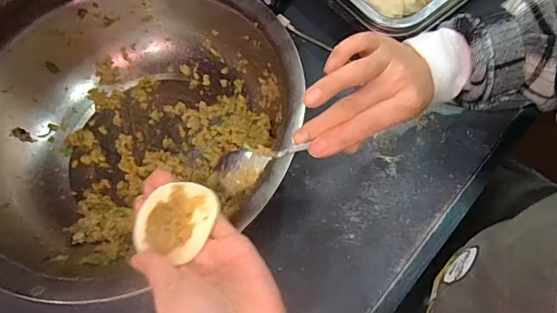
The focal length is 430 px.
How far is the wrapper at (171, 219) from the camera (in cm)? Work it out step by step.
Edge pixels: (134, 221), (216, 221)
True size ≈ 5.9 cm
Size in pixels = 216 - 134 = 82 px
Distance from the camera = focal length · true size / size in pixels = 430 · 5.9 / 82 = 30.9 cm
